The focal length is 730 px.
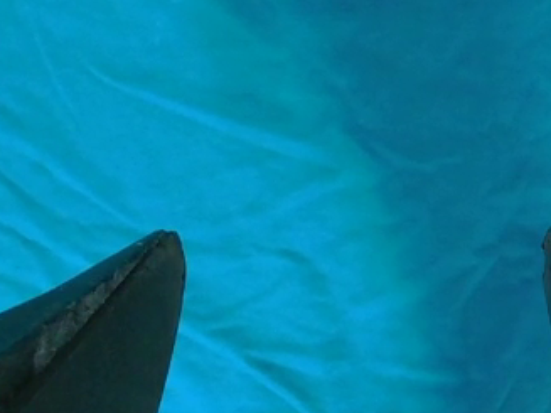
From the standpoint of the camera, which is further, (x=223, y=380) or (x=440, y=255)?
(x=223, y=380)

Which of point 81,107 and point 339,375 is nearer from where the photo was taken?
point 81,107

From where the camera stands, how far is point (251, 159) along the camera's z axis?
0.276 metres

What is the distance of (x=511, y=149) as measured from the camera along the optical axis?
9.95 inches

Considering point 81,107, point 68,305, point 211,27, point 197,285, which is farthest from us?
point 197,285

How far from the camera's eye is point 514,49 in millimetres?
239

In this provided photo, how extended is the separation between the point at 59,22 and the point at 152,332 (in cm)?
17.2

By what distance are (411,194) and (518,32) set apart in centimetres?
7.0

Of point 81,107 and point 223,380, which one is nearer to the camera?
point 81,107

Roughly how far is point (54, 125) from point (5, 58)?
0.098 ft

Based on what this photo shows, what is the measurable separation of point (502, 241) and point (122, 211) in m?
0.148

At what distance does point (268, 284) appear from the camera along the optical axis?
11.68 inches

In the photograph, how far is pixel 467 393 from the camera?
296mm

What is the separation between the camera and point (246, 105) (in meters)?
0.268

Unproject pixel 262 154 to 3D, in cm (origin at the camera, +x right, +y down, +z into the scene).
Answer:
(-0.4, -2.0, 27.4)

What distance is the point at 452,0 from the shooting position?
237 millimetres

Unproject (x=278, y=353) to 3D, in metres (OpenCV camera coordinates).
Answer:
(0.002, 0.060, 0.309)

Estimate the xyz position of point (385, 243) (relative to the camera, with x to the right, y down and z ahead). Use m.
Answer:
(0.042, 0.014, 0.279)

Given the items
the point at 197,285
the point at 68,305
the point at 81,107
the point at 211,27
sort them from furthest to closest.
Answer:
the point at 197,285
the point at 81,107
the point at 211,27
the point at 68,305

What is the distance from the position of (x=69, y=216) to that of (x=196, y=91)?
77 millimetres

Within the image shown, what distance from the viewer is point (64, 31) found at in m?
0.271

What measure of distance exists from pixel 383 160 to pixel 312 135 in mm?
28

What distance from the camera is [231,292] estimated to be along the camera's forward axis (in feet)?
0.990
